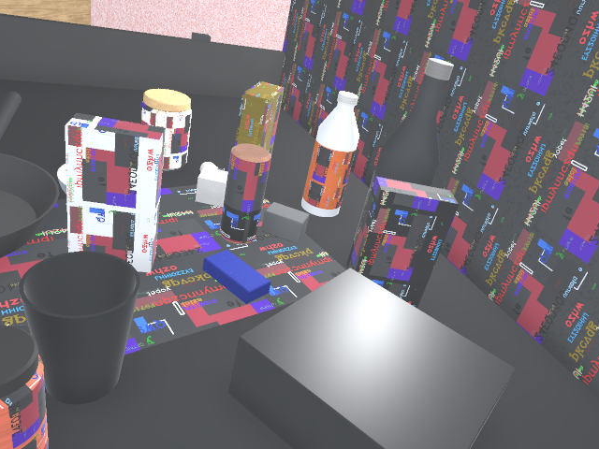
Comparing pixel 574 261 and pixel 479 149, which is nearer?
pixel 574 261

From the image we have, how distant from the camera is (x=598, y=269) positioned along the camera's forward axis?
0.577m

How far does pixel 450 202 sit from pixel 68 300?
1.334 feet

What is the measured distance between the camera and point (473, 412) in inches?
16.51

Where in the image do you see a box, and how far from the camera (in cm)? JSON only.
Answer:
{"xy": [365, 373], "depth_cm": 43.6}

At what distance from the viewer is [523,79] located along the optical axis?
656 millimetres

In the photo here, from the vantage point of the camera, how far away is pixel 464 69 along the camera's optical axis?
2.453 ft

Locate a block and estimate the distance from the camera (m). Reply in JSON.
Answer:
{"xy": [284, 222], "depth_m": 0.729}

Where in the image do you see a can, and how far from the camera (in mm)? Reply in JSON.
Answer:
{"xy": [244, 193], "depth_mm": 663}

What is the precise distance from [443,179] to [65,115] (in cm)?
71.0

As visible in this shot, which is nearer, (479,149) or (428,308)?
(428,308)

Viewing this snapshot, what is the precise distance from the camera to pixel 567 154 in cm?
60.5

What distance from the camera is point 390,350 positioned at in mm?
468

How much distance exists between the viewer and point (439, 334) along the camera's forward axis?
1.649ft

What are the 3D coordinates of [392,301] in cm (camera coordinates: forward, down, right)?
(53.6, 8.4, 10.2)

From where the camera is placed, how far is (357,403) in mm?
405

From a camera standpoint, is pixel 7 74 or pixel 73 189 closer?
pixel 73 189

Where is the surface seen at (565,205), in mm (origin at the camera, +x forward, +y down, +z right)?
(610, -24, 336)

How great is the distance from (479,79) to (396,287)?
34.1 centimetres

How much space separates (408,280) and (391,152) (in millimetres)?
162
